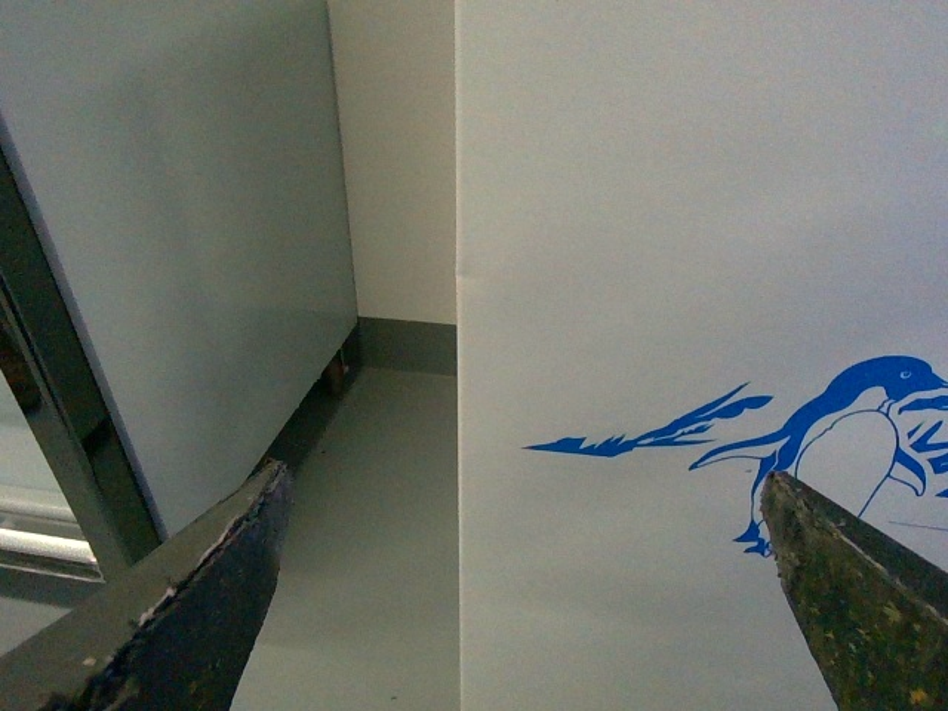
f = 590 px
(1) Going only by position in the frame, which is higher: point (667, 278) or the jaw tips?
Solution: point (667, 278)
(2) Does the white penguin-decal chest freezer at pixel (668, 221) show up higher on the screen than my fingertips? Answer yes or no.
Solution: yes
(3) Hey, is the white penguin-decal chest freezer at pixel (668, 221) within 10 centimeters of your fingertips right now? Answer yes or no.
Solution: no
